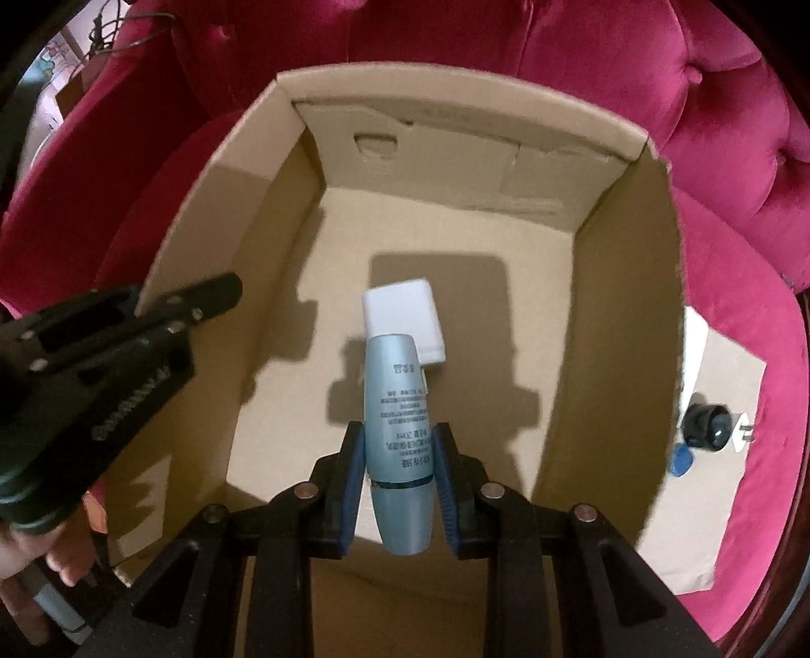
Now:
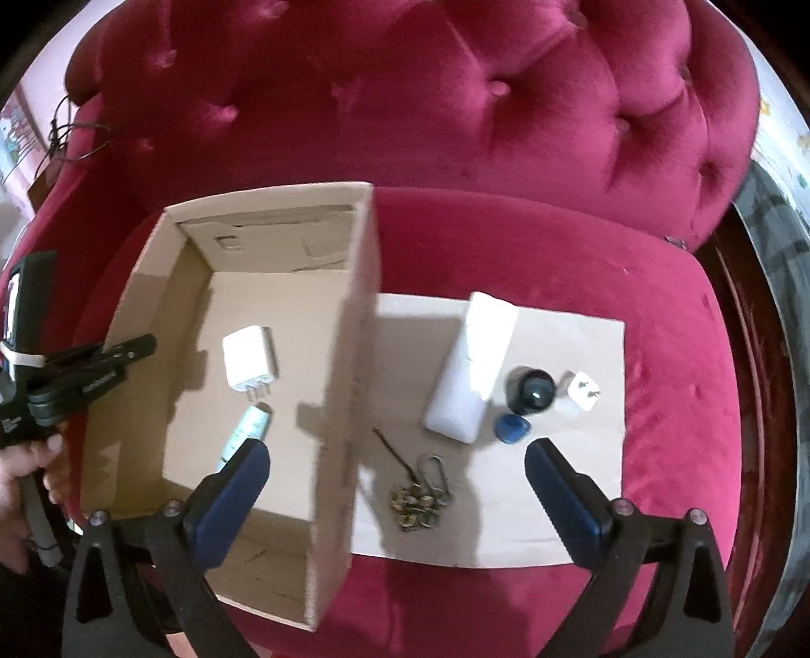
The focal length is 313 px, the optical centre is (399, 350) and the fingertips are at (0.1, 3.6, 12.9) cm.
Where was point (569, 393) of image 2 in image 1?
[732, 432]
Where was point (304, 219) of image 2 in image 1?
[528, 141]
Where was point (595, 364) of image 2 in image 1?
[739, 399]
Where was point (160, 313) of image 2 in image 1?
[249, 238]
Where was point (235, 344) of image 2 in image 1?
[389, 303]
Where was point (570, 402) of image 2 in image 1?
[731, 442]
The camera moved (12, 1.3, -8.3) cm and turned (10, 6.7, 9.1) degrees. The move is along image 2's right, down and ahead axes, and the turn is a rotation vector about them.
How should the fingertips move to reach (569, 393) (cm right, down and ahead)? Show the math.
In image 1: (732, 432)
Lens distortion: too large to triangulate
Depth: about 23.8 cm
Right of the camera: about 14.5 cm
Down from the camera: about 3.7 cm
Offset = (right, down, depth) - fingertips = (14.5, 3.7, 23.8) - (0.1, 3.6, 12.9) = (14.4, 0.1, 10.9) cm
Would the fingertips close on that exact spot? no
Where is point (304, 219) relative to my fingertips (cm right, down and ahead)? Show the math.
In image 1: (528, 141)
Lens distortion: too large to triangulate
Depth: about 24.5 cm
Right of the camera: about -8.3 cm
Down from the camera: about -11.3 cm
Offset = (right, down, depth) - fingertips = (-8.3, -11.3, 24.5) - (0.1, 3.6, 12.9) = (-8.4, -14.9, 11.6) cm
Would the fingertips close on that exact spot? no
